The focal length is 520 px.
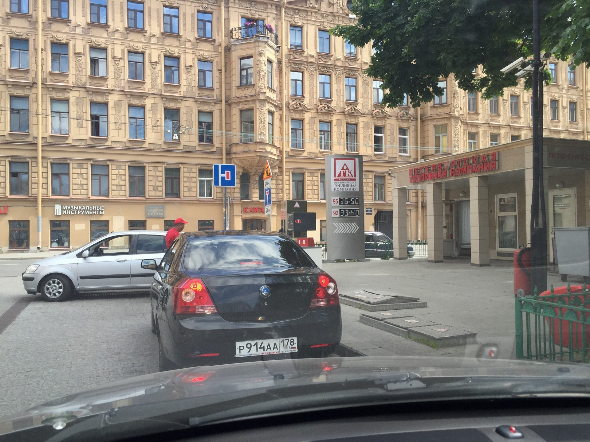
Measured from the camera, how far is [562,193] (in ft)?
57.1

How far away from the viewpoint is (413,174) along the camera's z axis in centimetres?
2148

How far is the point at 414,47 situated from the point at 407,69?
91 cm

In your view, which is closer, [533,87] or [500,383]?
[500,383]

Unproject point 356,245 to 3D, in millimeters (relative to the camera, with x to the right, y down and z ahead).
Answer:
(2339, 923, 19469)

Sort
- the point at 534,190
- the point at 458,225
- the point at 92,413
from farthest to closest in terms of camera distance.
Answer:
the point at 458,225 > the point at 534,190 > the point at 92,413

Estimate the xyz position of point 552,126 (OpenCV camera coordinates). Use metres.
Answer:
(20.06, -7.37, 40.19)

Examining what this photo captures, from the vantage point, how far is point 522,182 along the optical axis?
63.1ft

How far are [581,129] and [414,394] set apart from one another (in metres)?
45.7

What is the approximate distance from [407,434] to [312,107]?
1417 inches

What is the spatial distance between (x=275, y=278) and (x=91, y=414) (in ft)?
10.5

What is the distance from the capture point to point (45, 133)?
99.5 feet

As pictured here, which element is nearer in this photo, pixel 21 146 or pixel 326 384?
pixel 326 384

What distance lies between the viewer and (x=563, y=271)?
12594mm

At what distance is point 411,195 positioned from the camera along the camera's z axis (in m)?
39.5

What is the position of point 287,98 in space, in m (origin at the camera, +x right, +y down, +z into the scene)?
(-0.50, -8.51, 35.91)

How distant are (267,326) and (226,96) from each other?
3127cm

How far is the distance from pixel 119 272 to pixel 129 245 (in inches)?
28.3

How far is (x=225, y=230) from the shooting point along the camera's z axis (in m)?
6.58

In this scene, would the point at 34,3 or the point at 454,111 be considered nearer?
the point at 34,3

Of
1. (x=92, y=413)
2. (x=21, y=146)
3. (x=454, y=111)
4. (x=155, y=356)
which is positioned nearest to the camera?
(x=92, y=413)

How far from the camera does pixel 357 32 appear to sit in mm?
13125

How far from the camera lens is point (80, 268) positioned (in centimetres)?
1137
